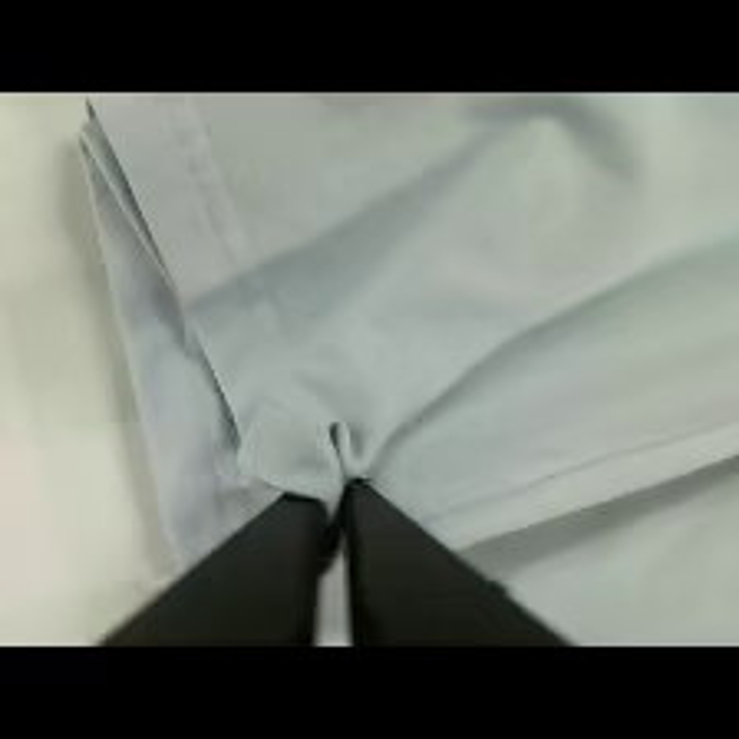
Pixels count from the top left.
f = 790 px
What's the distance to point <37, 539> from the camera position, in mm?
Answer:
The camera is 209 mm from point <37, 539>.
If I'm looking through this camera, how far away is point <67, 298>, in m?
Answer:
I'd estimate 0.204 m.
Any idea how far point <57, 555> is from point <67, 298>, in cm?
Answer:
Somewhere around 6.8 cm.
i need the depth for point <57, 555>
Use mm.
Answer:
Roughly 210 mm.
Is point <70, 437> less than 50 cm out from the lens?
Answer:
Yes
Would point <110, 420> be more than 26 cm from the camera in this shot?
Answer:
No
